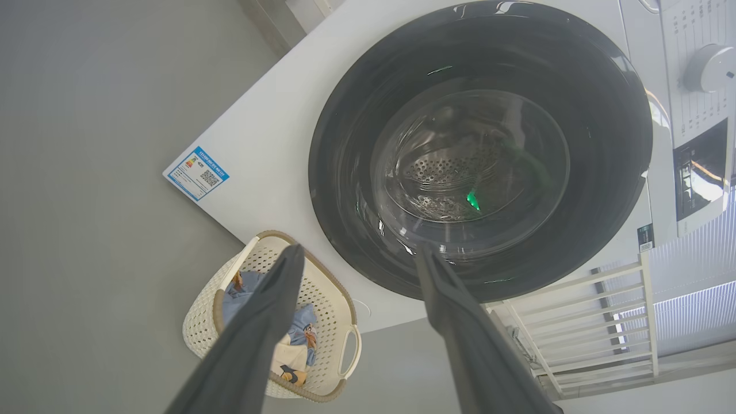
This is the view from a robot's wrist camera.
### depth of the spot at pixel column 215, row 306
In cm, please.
38.2 centimeters or so.

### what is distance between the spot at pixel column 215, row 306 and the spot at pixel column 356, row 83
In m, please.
Roughly 0.344 meters in a straight line.

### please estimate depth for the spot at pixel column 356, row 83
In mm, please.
It's roughly 344 millimeters from the lens.

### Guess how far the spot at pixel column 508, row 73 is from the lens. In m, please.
The spot at pixel column 508, row 73 sits about 0.338 meters away.

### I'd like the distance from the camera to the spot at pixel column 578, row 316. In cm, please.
Roughly 165.5 centimeters from the viewpoint.

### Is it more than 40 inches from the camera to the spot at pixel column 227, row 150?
nope

